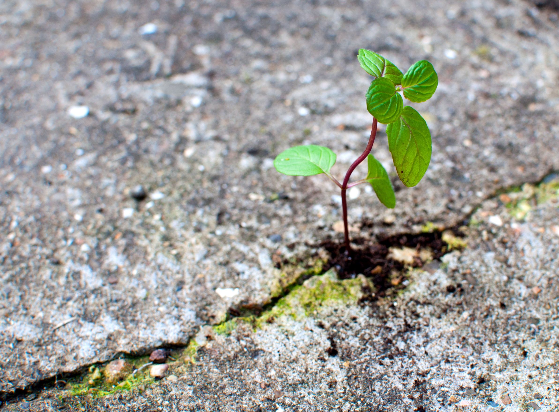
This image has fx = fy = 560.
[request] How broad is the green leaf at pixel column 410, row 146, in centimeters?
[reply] Roughly 1.3cm.
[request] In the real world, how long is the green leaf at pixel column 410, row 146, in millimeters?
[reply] 25mm.
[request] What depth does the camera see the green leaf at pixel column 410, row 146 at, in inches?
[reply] It's about 6.9in away.
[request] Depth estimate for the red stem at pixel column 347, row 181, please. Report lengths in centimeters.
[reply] It's roughly 19.3cm from the lens.
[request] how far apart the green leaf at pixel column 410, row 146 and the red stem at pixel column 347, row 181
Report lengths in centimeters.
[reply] 2.7cm
